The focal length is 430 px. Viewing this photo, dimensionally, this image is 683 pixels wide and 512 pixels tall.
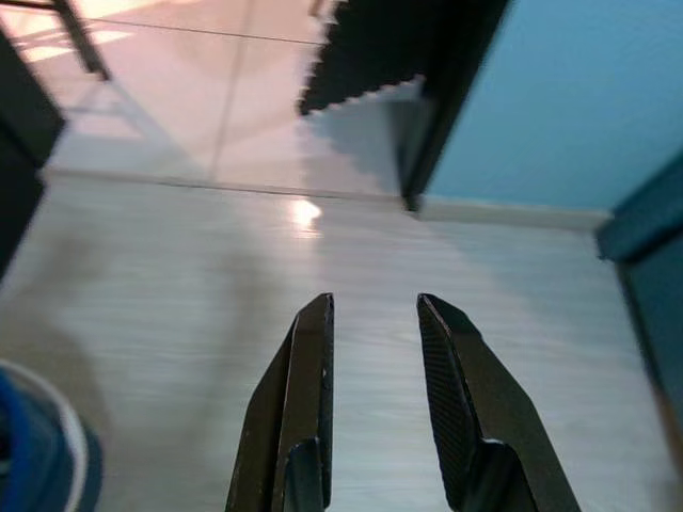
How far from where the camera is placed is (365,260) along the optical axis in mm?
883

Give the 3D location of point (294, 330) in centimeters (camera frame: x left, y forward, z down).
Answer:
(1.0, 8.9, 1.6)

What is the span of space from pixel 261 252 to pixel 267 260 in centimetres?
2.2

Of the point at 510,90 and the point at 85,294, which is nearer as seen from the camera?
the point at 510,90

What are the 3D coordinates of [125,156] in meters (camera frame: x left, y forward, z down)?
(0.471, 0.953, -0.205)

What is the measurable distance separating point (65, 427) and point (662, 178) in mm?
1049

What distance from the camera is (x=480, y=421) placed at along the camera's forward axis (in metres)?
0.068

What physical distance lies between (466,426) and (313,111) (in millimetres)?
1055

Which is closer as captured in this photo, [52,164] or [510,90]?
[510,90]

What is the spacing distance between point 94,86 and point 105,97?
1.87 inches

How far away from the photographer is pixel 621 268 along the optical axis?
91.9cm

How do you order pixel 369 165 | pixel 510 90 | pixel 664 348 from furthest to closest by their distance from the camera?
pixel 369 165
pixel 664 348
pixel 510 90

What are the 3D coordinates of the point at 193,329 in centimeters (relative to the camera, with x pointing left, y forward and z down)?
(27.4, 81.1, 14.7)

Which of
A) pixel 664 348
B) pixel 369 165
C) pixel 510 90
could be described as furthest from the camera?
pixel 369 165

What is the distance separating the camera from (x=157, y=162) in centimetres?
95.1

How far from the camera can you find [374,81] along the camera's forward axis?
101.4 centimetres

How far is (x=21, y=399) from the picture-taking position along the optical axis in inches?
19.51

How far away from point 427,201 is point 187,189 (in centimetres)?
50.4

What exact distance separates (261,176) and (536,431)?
93.3cm

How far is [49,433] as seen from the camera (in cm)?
53.2

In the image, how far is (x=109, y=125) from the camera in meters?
0.991

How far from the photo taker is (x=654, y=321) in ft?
2.691

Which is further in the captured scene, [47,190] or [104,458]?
[47,190]
